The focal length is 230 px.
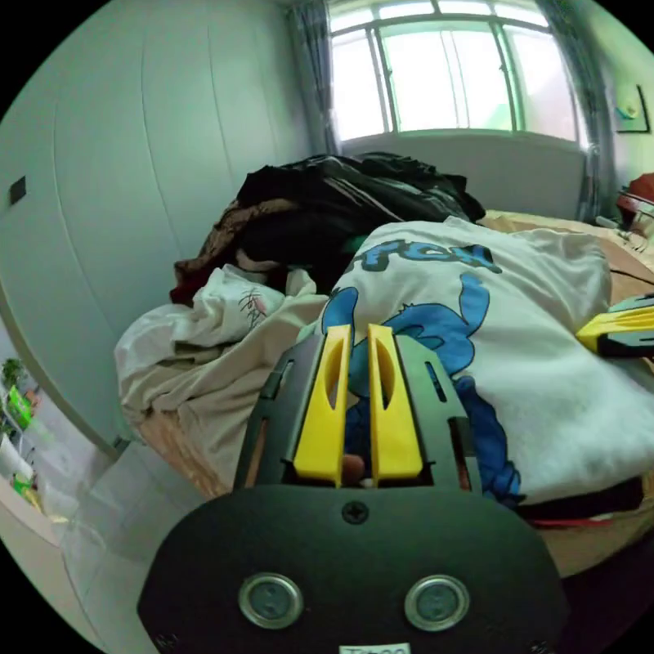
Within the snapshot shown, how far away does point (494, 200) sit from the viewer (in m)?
1.745

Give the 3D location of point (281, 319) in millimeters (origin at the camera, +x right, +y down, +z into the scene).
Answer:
(-77, -13, 387)

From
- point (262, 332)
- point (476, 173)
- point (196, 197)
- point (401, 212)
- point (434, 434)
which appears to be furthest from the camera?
point (476, 173)

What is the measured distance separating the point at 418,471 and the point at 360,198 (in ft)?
2.571

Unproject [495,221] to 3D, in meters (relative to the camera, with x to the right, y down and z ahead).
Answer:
(0.969, -0.631, 1.039)

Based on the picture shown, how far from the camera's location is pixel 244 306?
1.514 feet

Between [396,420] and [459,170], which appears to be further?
[459,170]

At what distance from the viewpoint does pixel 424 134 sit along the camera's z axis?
5.670ft

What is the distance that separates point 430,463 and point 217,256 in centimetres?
90.0

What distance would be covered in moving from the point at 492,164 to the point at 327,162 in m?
2.083

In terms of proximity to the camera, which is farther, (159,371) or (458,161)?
(458,161)

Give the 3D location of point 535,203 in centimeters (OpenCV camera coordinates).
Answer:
(208.0, -130.6, 152.2)

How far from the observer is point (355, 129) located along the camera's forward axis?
85.05 inches

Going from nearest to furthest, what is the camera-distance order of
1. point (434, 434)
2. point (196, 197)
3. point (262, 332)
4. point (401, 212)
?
point (434, 434), point (262, 332), point (401, 212), point (196, 197)

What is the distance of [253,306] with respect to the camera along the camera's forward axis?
0.465m

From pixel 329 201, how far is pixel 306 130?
2.444 metres

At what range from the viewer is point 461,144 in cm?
161.0

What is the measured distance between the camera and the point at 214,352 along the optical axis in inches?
18.35

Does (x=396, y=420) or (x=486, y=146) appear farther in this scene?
(x=486, y=146)

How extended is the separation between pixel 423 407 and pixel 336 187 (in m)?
0.794

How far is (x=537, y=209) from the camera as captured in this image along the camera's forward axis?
154.6 centimetres

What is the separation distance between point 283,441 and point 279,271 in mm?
693

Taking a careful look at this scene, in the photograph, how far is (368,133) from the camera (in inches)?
83.94
